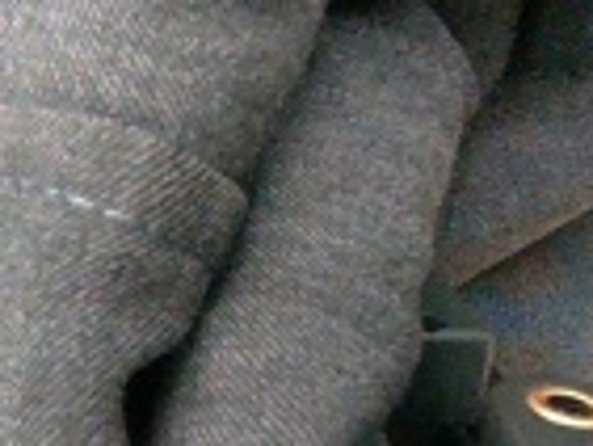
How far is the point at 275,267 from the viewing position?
7.3 cm

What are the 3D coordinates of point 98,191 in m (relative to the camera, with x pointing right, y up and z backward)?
(-0.015, 0.002, -0.067)

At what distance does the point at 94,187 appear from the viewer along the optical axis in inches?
2.64

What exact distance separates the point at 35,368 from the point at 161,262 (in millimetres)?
12

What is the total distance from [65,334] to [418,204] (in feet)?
0.101

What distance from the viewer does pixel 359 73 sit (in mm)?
82

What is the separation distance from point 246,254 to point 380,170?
0.013 meters

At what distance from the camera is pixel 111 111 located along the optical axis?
68mm

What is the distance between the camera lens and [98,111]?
0.068m

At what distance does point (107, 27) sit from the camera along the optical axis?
69 millimetres

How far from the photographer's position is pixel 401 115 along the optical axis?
0.081 m

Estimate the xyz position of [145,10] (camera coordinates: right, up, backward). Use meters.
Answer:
(-0.011, 0.016, -0.069)

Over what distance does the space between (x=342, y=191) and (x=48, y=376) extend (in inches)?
1.09

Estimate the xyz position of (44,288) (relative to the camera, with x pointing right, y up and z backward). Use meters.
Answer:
(-0.019, -0.005, -0.067)

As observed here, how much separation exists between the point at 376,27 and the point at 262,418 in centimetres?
3.7

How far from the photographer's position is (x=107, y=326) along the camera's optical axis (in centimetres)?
6.7

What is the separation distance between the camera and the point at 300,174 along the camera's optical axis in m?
0.077
